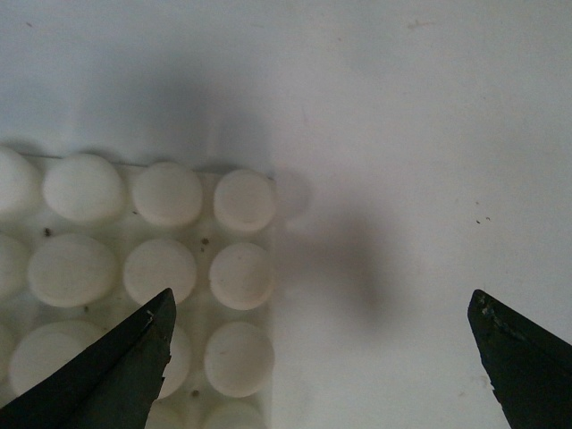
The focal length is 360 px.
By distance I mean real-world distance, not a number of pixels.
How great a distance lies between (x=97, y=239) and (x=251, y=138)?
0.080 m

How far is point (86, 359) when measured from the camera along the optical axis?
71 mm

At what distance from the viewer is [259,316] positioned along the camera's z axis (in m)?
0.151

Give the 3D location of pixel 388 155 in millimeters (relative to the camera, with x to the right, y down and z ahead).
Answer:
(52, -33, 181)

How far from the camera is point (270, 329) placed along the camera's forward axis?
15.1cm

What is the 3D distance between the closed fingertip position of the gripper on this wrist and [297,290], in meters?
0.057

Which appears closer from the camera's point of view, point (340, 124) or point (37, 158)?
point (37, 158)

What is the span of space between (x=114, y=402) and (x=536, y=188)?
0.220 metres

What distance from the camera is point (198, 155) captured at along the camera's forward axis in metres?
0.163

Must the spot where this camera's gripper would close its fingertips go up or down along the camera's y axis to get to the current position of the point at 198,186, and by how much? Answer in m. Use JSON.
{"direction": "up", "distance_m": 0.036}

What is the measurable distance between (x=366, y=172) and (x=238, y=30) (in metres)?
0.098

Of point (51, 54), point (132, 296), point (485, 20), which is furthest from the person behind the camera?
point (485, 20)

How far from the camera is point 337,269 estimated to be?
0.533 feet

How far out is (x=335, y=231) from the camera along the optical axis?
0.546 ft

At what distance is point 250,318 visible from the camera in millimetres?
150

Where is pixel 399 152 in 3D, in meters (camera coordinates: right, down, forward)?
(0.059, -0.034, 0.183)

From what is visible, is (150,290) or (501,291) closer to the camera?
(150,290)

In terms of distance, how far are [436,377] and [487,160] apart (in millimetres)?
116

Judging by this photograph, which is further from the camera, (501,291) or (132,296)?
(501,291)

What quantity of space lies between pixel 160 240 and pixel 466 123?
0.170 metres

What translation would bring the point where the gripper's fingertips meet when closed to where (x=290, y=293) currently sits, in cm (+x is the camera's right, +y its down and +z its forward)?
(-0.6, 1.0, 5.5)

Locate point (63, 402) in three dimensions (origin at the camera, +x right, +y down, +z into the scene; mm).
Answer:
(-38, 32, 61)

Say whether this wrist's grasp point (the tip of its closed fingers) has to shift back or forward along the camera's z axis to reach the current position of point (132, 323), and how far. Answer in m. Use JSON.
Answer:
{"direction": "back", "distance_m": 0.018}

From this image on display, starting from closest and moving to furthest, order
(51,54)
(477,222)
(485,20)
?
(51,54), (477,222), (485,20)

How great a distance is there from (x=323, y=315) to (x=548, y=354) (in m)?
0.093

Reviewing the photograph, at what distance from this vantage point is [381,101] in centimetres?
18.9

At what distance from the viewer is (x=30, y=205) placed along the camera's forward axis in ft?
0.443
